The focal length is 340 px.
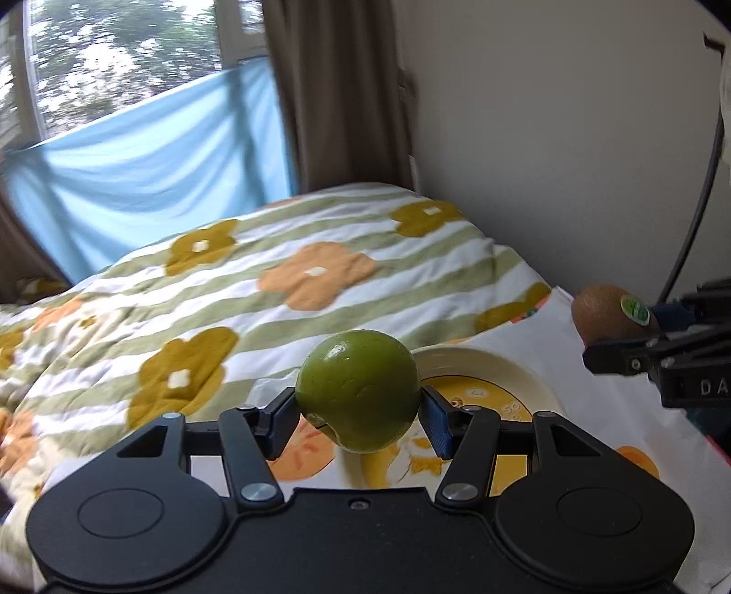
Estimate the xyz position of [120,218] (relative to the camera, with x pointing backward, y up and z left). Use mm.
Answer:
(-1189, 437, 1058)

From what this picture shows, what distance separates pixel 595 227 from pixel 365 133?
1.006 m

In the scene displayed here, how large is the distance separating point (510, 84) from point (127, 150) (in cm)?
144.1

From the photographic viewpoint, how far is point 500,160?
923mm

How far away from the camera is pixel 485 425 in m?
0.093

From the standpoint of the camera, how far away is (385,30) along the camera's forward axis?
1008mm

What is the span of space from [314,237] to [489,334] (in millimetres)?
708

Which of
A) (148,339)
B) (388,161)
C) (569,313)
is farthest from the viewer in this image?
(388,161)

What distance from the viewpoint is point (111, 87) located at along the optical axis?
872 mm

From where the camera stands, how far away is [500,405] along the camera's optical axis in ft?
0.982

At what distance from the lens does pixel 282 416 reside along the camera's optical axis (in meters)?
0.117

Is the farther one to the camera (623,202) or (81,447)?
(623,202)

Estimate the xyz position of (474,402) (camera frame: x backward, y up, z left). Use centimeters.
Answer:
(-30.8, -8.2, -11.0)

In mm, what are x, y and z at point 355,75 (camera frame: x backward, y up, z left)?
(-1134, 982, 16)

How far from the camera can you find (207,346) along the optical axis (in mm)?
681

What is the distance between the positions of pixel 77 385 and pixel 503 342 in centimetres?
94.3

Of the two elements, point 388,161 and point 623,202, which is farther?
point 388,161

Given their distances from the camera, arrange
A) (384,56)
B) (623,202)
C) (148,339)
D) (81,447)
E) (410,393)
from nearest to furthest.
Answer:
(410,393) → (81,447) → (623,202) → (148,339) → (384,56)

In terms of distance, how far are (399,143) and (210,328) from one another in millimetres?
1086

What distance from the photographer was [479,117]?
0.912 meters

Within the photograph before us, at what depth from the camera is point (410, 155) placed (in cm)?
134.7

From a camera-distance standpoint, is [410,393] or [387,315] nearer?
[410,393]

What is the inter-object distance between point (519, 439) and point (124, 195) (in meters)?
1.606
